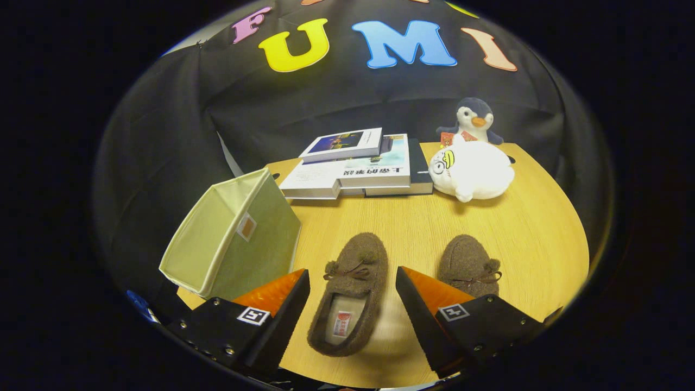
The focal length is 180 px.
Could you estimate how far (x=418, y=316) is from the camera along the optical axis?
0.266 ft

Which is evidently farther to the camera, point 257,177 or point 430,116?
point 430,116

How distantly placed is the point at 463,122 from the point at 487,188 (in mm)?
207

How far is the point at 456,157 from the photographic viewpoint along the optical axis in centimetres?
31.6

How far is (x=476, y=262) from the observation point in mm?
180

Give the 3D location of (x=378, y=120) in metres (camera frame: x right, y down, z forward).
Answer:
(0.105, -0.379, 0.640)

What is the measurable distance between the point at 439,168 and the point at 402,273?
301 millimetres

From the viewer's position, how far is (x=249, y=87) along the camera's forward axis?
55.2 cm

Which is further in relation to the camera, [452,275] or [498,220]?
[498,220]

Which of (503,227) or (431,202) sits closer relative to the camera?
(503,227)

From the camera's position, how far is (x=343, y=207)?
0.421 meters

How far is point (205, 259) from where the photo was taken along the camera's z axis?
265mm

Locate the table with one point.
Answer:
[521,228]

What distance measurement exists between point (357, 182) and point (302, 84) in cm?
56.8

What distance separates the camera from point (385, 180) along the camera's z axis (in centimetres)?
37.4

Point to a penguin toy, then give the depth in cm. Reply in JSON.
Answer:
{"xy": [473, 121], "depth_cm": 31.7}

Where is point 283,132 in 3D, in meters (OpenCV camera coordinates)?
(-0.323, -0.376, 0.726)

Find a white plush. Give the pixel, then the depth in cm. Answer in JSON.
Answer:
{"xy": [471, 169], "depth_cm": 29.0}

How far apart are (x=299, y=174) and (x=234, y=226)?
0.960 ft

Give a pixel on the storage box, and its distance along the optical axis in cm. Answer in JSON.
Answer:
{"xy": [233, 239], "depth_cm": 18.9}

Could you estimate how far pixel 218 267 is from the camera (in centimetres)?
14.8
